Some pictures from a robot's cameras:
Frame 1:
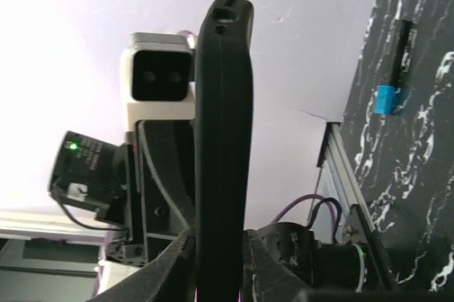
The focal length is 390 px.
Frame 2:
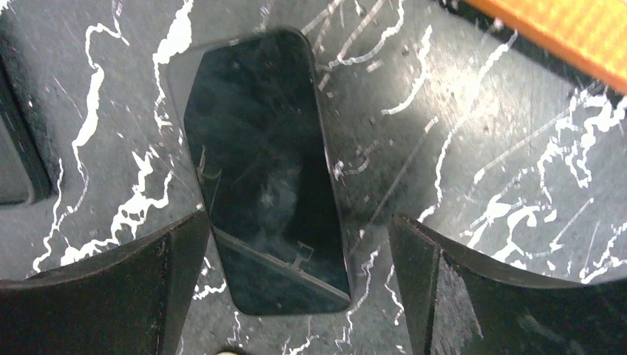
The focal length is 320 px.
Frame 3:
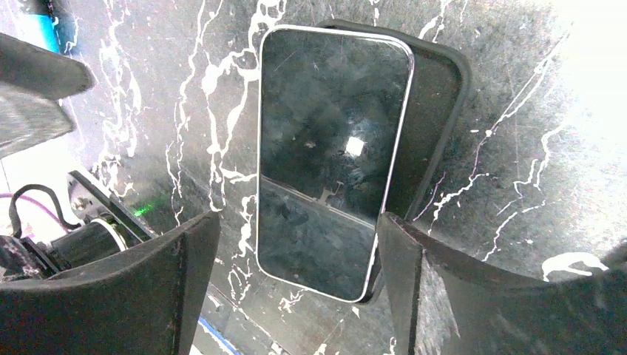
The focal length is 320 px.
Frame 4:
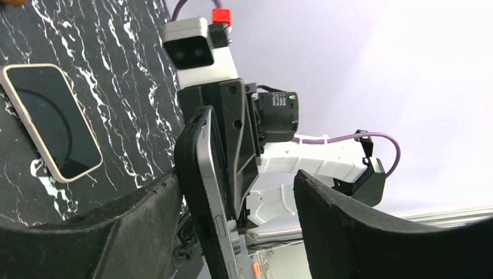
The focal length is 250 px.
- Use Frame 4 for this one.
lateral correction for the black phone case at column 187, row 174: left by 2.7 centimetres
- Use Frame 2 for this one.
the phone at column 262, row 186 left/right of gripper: left
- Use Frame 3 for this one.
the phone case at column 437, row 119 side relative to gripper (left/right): right
